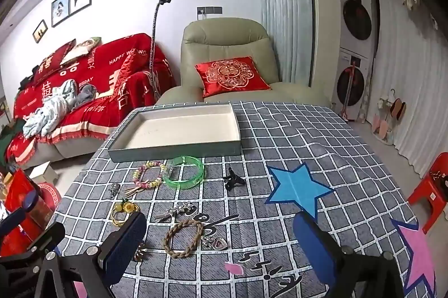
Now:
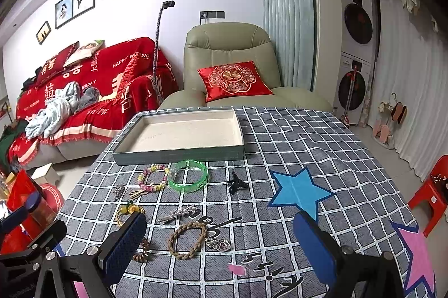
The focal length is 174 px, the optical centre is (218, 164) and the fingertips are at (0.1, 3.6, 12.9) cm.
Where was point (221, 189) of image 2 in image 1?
[217, 185]
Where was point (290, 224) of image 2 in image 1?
[288, 221]
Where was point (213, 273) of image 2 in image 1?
[209, 273]
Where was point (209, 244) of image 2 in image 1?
[205, 243]
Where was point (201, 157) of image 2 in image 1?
[197, 153]
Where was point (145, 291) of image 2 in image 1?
[141, 290]
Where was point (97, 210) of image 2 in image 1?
[92, 208]
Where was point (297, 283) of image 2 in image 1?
[295, 282]
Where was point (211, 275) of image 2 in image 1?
[207, 274]
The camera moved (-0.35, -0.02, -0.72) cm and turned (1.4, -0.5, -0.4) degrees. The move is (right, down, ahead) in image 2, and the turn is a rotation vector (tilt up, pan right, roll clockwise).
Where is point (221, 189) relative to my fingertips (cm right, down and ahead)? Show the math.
In image 1: (217, 185)
Lens distortion: small
With the camera's turn undone = (217, 185) rotated by (-1.4, 0.5, 0.4) degrees = (218, 189)
Disparity in x = 218 - 221 = -3 px, too small to triangulate
Estimated depth ≈ 29.3 cm
Right of the camera = (x - centre x) * depth / focal length = (221 - 218) * 29.3 / 174 = 0.5 cm
Down from the camera = (y - centre y) * depth / focal length = (189 - 164) * 29.3 / 174 = 4.2 cm
From the fingertips = (right, down, depth) - fingertips = (0.5, 4.2, 29.3) - (0.1, 3.6, 12.9) = (0.4, 0.6, 16.4) cm
Between the fingers? no
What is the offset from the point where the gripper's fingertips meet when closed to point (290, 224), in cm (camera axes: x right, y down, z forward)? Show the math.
In image 1: (288, 221)
Lens distortion: too large to triangulate
Estimated depth ≈ 22.9 cm
Right of the camera ≈ 10.5 cm
Down from the camera ≈ 8.9 cm
From the fingertips = (right, down, depth) - fingertips = (10.5, 8.9, 22.9) - (0.1, 3.6, 12.9) = (10.4, 5.3, 10.0) cm
Between the fingers? no
